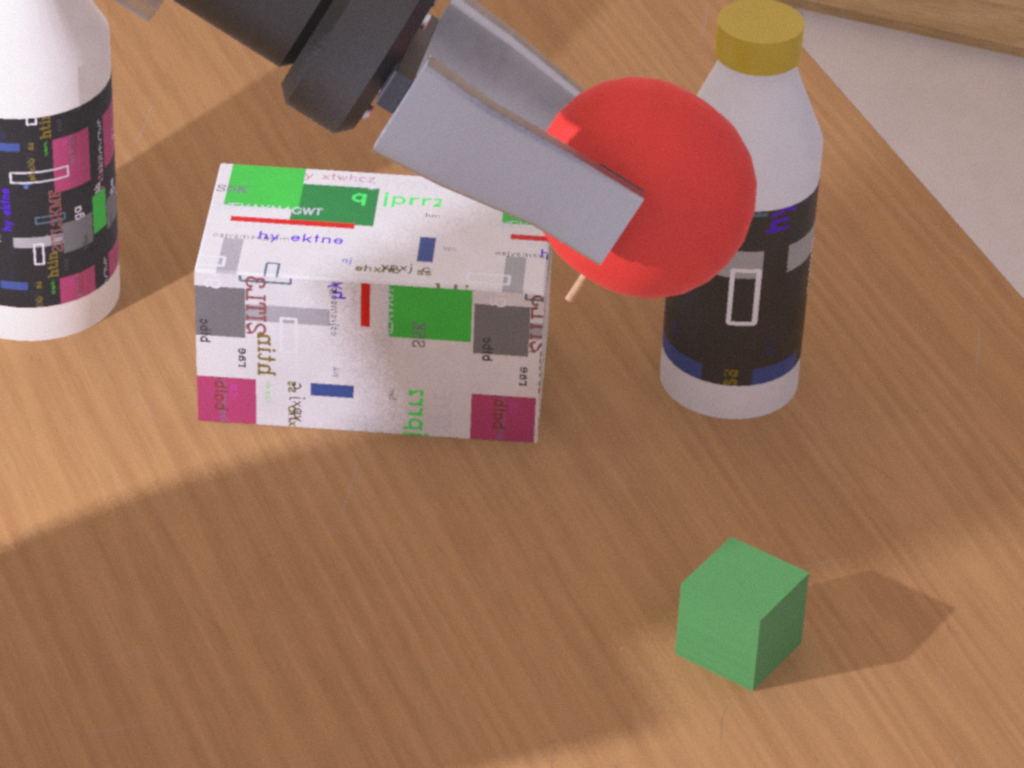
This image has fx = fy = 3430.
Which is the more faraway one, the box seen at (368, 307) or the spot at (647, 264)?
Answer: the box seen at (368, 307)
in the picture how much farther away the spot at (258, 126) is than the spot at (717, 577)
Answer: 0.27 metres
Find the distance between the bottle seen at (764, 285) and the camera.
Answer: 1.22 metres
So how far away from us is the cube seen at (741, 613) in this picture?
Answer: 1.12 metres
